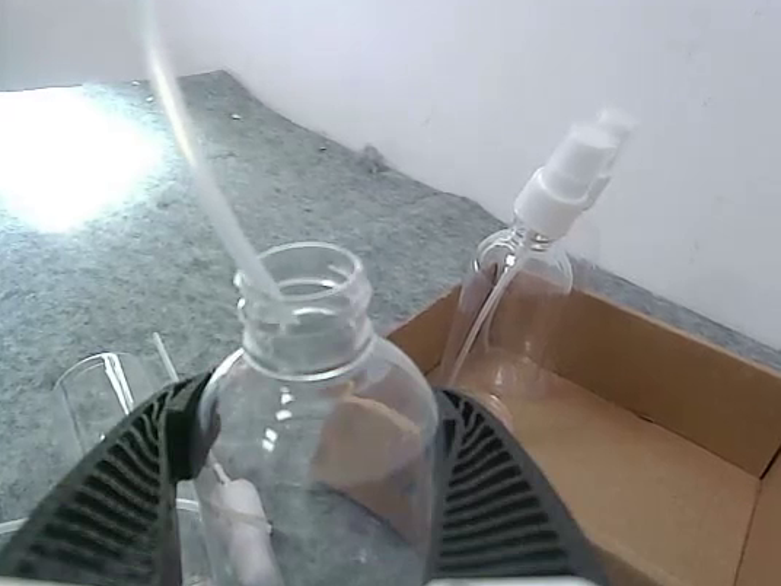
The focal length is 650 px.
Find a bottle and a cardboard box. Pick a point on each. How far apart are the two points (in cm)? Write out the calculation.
Bottle: at (319, 416), depth ≈ 11.0 cm
Cardboard box: at (653, 433), depth ≈ 33.5 cm
Difference in the image plane ≈ 17.7 cm
Depth difference = 33.5 - 11.0 = 22.5 cm
Total distance = sqrt(difference in the image plane^2 + depth difference^2) = sqrt(17.7^2 + 22.5^2) = 28.6 cm
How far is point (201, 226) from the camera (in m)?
0.444
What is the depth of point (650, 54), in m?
0.459
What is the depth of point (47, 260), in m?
0.388
